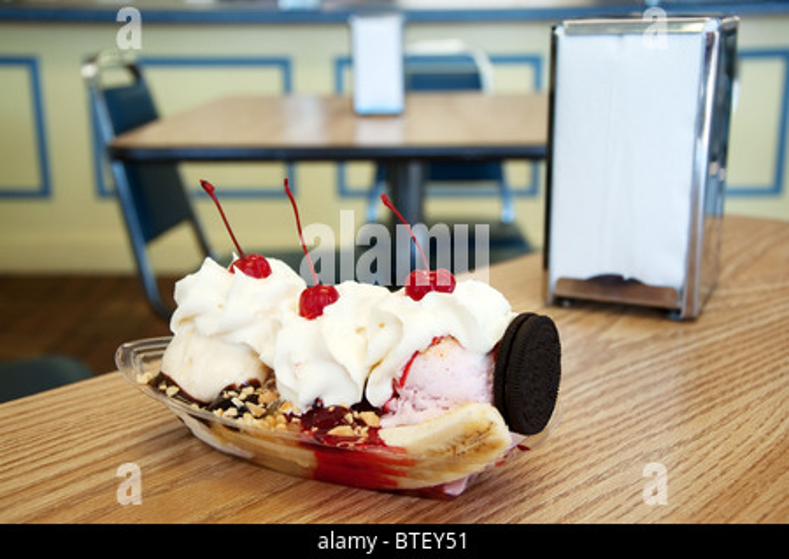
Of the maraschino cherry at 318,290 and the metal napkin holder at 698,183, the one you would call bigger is the metal napkin holder.
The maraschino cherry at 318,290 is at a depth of 59.1 centimeters.
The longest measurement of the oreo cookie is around 4.7 centimeters.
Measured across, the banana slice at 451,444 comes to 2.5 centimeters.
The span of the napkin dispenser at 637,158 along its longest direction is 15.5 centimeters.
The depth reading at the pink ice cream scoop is 57.3 centimeters.
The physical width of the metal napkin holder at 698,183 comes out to 9.9 centimeters.
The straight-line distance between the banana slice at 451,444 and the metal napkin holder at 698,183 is 29.0 centimeters.
